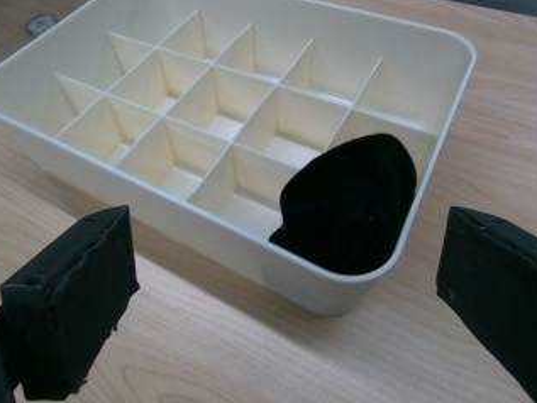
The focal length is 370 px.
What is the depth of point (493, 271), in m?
0.075
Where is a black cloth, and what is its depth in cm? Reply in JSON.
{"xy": [348, 204], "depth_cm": 18.8}
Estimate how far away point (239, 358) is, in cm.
21.3
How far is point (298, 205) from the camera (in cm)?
19.4
